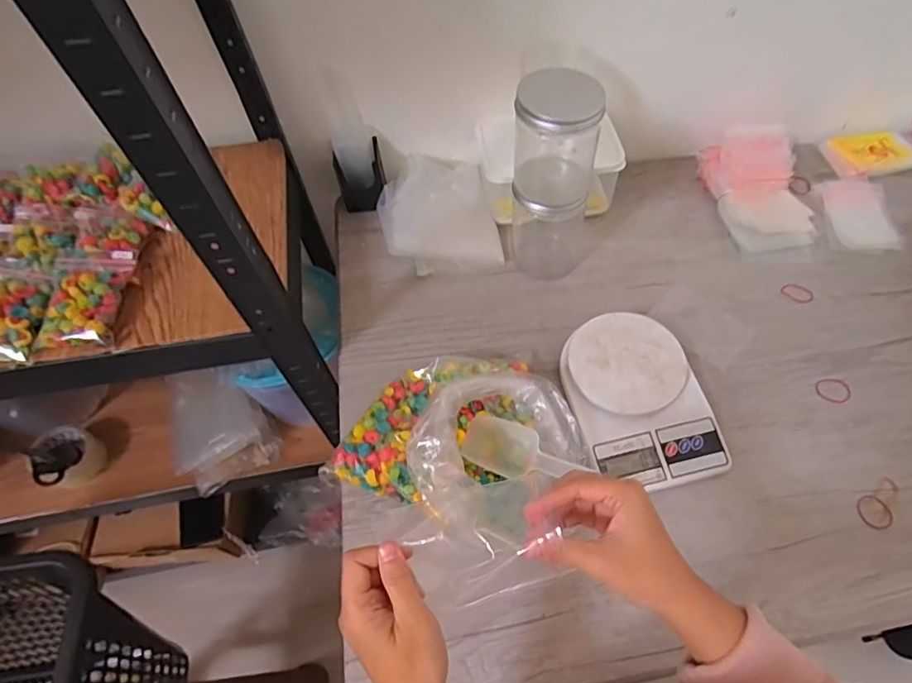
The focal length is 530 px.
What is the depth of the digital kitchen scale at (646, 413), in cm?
60.3
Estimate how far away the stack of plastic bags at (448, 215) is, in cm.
72.4
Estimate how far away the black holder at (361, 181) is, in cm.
72.9
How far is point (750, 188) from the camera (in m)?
0.711
